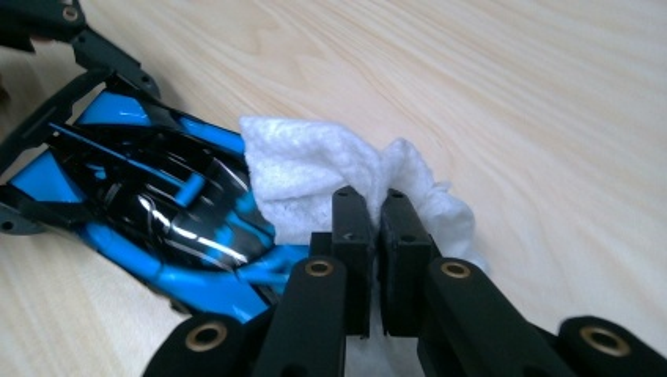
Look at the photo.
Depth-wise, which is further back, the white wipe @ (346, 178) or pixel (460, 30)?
Pixel (460, 30).
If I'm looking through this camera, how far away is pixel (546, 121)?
149 millimetres.
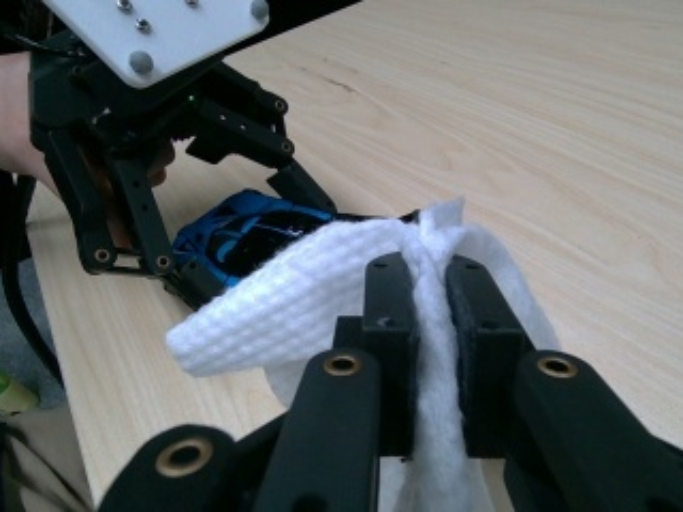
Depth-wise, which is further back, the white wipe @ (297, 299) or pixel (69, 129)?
Pixel (69, 129).
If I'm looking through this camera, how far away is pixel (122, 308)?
253 millimetres.
